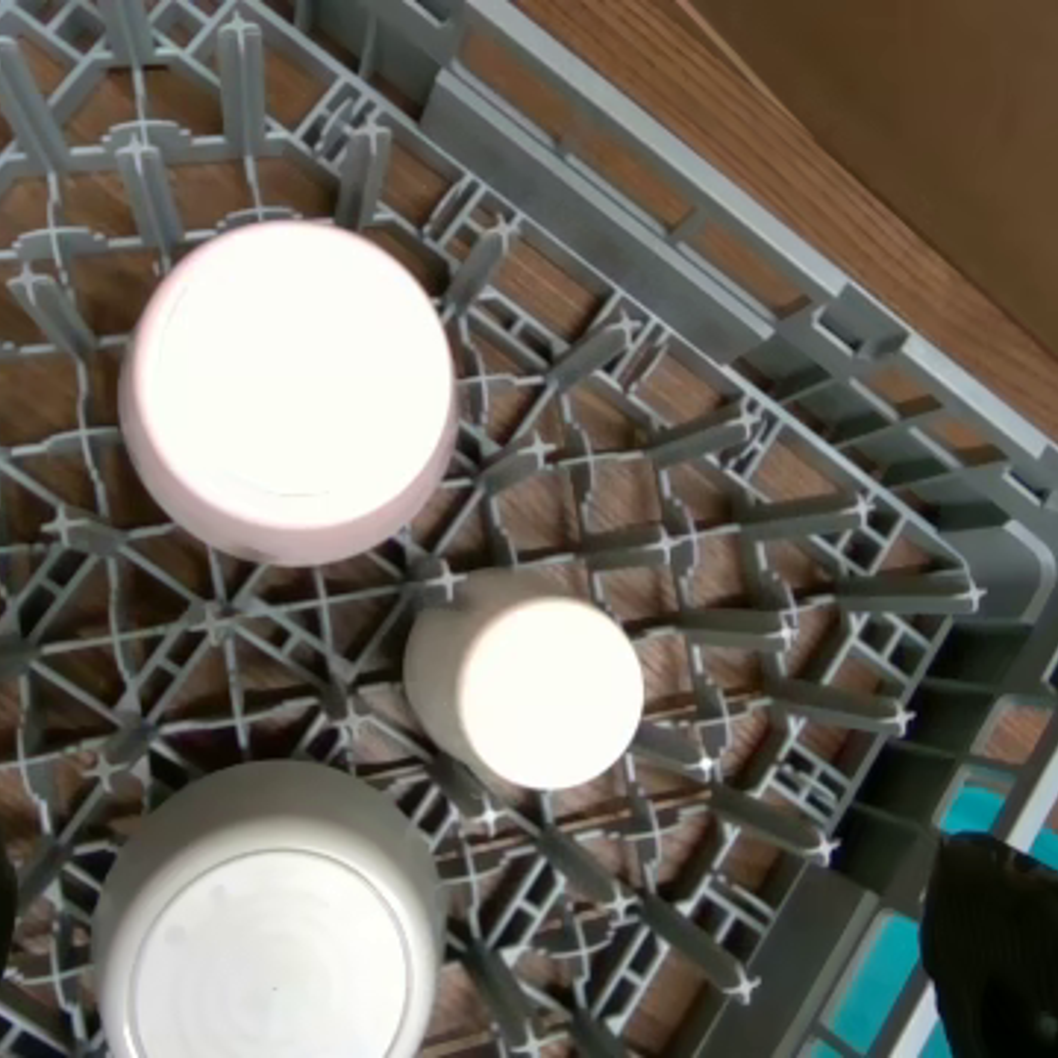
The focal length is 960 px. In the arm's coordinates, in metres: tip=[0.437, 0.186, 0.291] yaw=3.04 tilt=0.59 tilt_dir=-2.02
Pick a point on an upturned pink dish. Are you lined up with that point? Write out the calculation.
Upturned pink dish: pixel (289, 383)
Where the gripper would land: (308, 683)
Gap right in the image ≈ -0.013 m
Gap up in the image ≈ 0.098 m
Image right, in the arm's axes = (cos(yaw), sin(yaw)) = (cos(3.04), sin(3.04)) = (-0.995, 0.101)
Image up, in the arm's axes = (-sin(yaw), cos(yaw)) = (-0.101, -0.995)
Move = gap right × image right + gap up × image up = -0.013 × (-0.995, 0.101) + 0.098 × (-0.101, -0.995) = (0.003, -0.099) m
Target = tip + move = (0.437, 0.186) + (0.003, -0.099) = (0.440, 0.087) m
Distance to move = √(0.003² + (-0.099)²) = 0.099 m
Lined up (within 0.02 m)? 0.099 ≥ 0.02, so no
